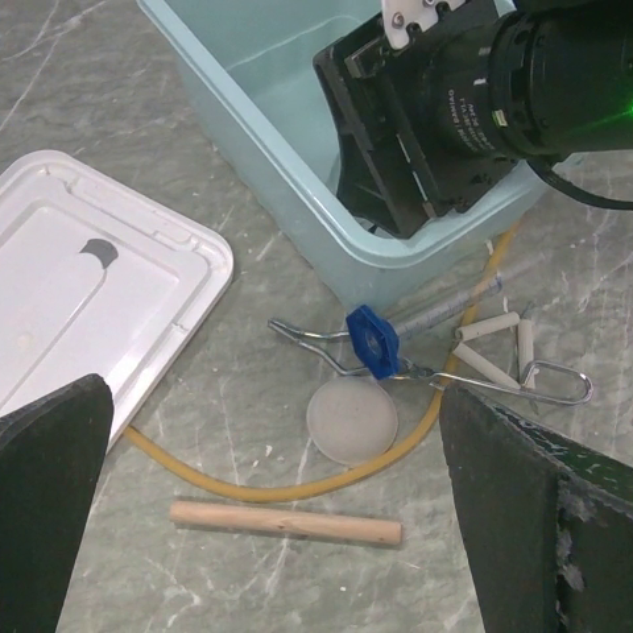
Query: From the camera's perspective, should a hand pushing the white lid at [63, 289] sideways away from the gripper start on its right or left side?
Result: Right.
Query: If only the right half of the picture were kept, would the white lid be cropped out?
Result: Yes.
